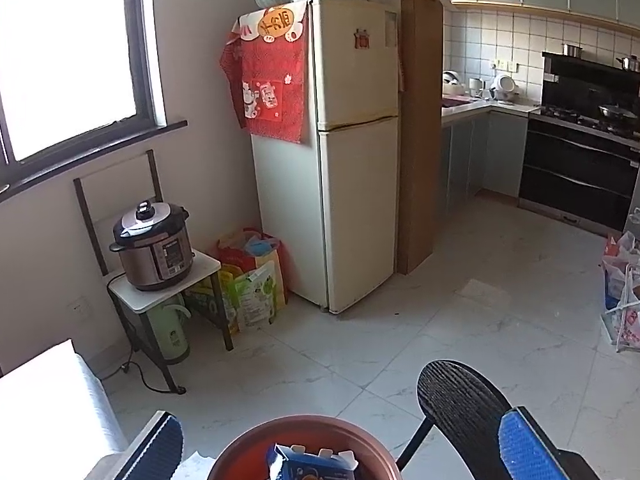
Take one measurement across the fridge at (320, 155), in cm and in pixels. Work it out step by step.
Real span ≈ 64.2 cm
Edge pixels: (253, 155), (398, 155)
Apparent span = 398 - 253 = 145 px
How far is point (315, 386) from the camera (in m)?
1.50
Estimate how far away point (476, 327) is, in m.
1.74
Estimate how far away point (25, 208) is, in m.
1.07
